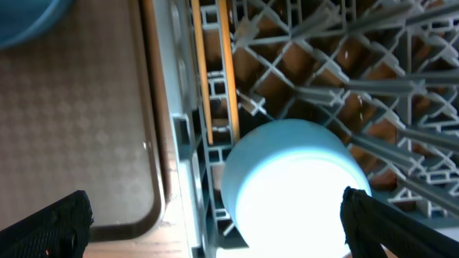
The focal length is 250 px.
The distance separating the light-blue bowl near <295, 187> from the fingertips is 97 mm.
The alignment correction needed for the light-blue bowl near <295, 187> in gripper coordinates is 57 mm right and 43 mm down.
